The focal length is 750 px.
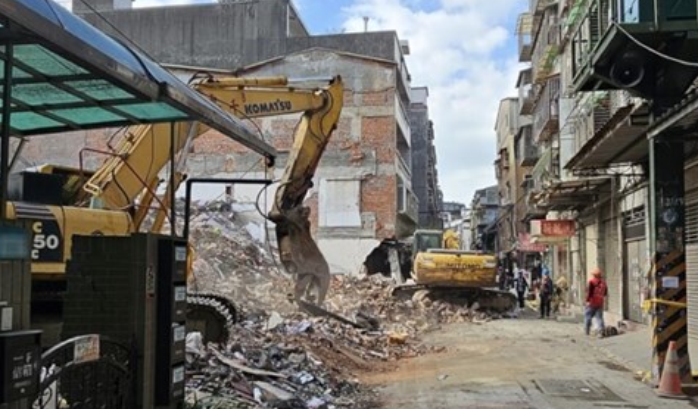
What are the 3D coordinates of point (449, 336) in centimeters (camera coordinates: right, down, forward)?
(276, 361, 2054)

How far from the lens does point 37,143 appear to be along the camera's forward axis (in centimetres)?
4161

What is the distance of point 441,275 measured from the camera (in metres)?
26.9

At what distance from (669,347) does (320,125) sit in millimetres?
8038

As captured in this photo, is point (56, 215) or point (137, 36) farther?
point (137, 36)

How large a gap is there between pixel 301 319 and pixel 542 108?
78.9 ft

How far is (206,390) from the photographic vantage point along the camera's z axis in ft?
30.0

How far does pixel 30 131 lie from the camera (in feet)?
24.8

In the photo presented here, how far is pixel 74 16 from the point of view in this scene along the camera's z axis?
16.4 feet

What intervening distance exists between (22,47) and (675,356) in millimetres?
9433

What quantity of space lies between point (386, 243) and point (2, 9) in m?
35.4

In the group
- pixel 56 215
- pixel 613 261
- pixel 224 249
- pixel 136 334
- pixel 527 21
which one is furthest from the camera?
pixel 527 21

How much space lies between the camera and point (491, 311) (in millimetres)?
27731

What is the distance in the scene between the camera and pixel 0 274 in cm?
458

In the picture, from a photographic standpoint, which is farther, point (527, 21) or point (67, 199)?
point (527, 21)

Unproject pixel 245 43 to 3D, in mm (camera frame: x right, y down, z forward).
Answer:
(-6221, -9656, 44553)

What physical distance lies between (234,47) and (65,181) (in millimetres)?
34091

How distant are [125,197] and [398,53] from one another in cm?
3480

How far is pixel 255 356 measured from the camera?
37.9 feet

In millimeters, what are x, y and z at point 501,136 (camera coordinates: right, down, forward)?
(14165, -6379, 69615)

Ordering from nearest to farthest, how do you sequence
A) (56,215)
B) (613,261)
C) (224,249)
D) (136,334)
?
(136,334), (56,215), (613,261), (224,249)

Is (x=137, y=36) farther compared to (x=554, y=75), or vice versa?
(x=137, y=36)

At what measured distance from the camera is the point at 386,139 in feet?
136
